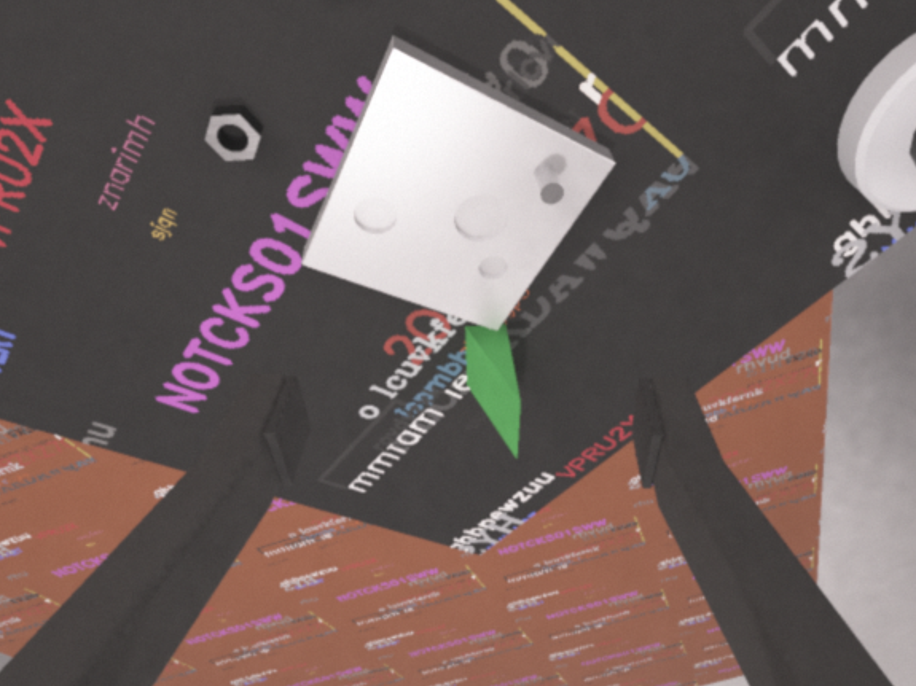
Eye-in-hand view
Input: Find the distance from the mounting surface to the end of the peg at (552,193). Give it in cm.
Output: 1.8
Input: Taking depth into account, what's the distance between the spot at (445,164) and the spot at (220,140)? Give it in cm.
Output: 9.3
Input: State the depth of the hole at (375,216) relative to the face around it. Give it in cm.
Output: 0.4
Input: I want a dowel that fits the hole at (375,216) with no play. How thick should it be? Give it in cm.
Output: 2.0
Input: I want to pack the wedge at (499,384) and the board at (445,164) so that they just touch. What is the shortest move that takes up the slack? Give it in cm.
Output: 0.8
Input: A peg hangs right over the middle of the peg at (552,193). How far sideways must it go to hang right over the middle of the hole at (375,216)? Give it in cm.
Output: 8.0
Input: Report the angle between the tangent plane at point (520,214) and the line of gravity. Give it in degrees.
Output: 90
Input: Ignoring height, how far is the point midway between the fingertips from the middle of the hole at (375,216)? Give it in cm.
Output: 5.2
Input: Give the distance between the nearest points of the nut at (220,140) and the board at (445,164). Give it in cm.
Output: 3.4
